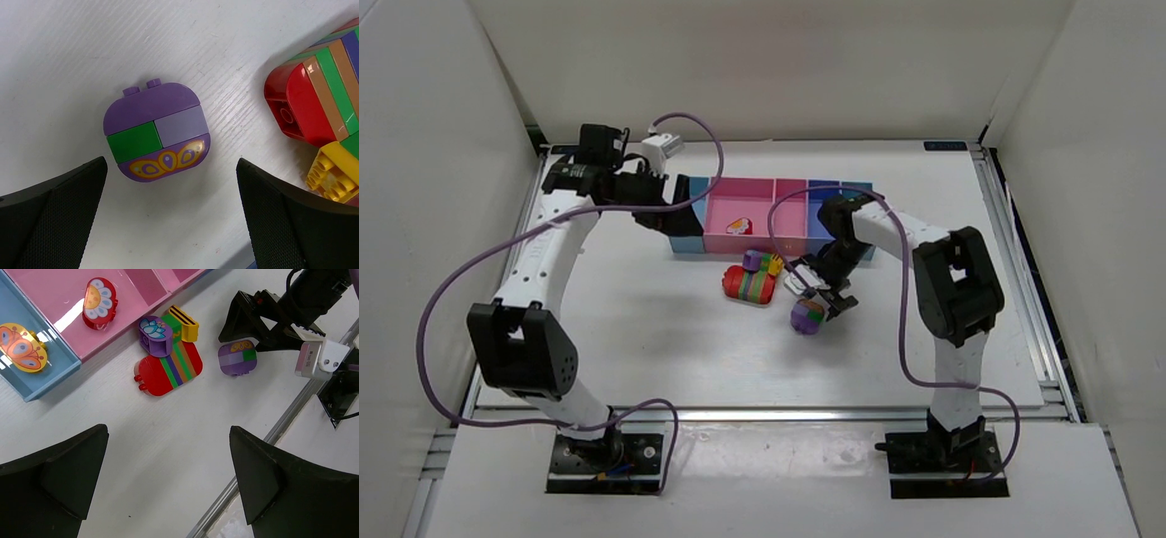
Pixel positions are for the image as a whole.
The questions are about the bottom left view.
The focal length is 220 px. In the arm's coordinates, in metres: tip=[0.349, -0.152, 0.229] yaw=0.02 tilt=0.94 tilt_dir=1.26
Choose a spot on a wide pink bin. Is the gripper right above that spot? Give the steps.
Wide pink bin: at (62, 297)
Spot straight below the gripper: (117, 413)
Offset right in the image ≈ -0.078 m
Offset up in the image ≈ 0.168 m
Image right, in the arm's axes = (cos(yaw), sin(yaw)) = (cos(0.02), sin(0.02)) = (1.000, 0.020)
Image up, in the arm's axes = (-sin(yaw), cos(yaw)) = (-0.020, 1.000)
Move = offset right × image right + offset up × image up = -0.078 × (1.000, 0.020) + 0.168 × (-0.020, 1.000) = (-0.081, 0.166) m
New position = tip + move = (0.349, -0.152) + (-0.081, 0.166) = (0.268, 0.014) m
Length of the move = √((-0.081)² + 0.166²) = 0.185 m
Lined up (within 0.02 m)? 0.185 ≥ 0.02, so no
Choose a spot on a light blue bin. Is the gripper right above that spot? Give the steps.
Light blue bin: at (53, 364)
Spot straight below the gripper: (117, 413)
Offset right in the image ≈ -0.090 m
Offset up in the image ≈ 0.072 m
Image right, in the arm's axes = (cos(yaw), sin(yaw)) = (cos(0.02), sin(0.02)) = (1.000, 0.020)
Image up, in the arm's axes = (-sin(yaw), cos(yaw)) = (-0.020, 1.000)
Move = offset right × image right + offset up × image up = -0.090 × (1.000, 0.020) + 0.072 × (-0.020, 1.000) = (-0.091, 0.070) m
New position = tip + move = (0.349, -0.152) + (-0.091, 0.070) = (0.258, -0.082) m
Length of the move = √((-0.091)² + 0.070²) = 0.115 m
Lined up (within 0.02 m)? 0.115 ≥ 0.02, so no
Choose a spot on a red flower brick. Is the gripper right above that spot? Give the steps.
Red flower brick: at (100, 302)
Spot straight below the gripper: (117, 413)
Offset right in the image ≈ -0.029 m
Offset up in the image ≈ 0.155 m
Image right, in the arm's axes = (cos(yaw), sin(yaw)) = (cos(0.02), sin(0.02)) = (1.000, 0.020)
Image up, in the arm's axes = (-sin(yaw), cos(yaw)) = (-0.020, 1.000)
Move = offset right × image right + offset up × image up = -0.029 × (1.000, 0.020) + 0.155 × (-0.020, 1.000) = (-0.032, 0.154) m
New position = tip + move = (0.349, -0.152) + (-0.032, 0.154) = (0.317, 0.002) m
Length of the move = √((-0.032)² + 0.154²) = 0.157 m
Lined up (within 0.02 m)? 0.157 ≥ 0.02, so no
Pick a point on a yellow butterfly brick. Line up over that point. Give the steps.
Yellow butterfly brick: at (19, 345)
Spot straight below the gripper: (117, 413)
Offset right in the image ≈ -0.122 m
Offset up in the image ≈ 0.088 m
Image right, in the arm's axes = (cos(yaw), sin(yaw)) = (cos(0.02), sin(0.02)) = (1.000, 0.020)
Image up, in the arm's axes = (-sin(yaw), cos(yaw)) = (-0.020, 1.000)
Move = offset right × image right + offset up × image up = -0.122 × (1.000, 0.020) + 0.088 × (-0.020, 1.000) = (-0.124, 0.086) m
New position = tip + move = (0.349, -0.152) + (-0.124, 0.086) = (0.225, -0.066) m
Length of the move = √((-0.124)² + 0.086²) = 0.151 m
Lined up to begin with (within 0.02 m)? 0.151 ≥ 0.02, so no
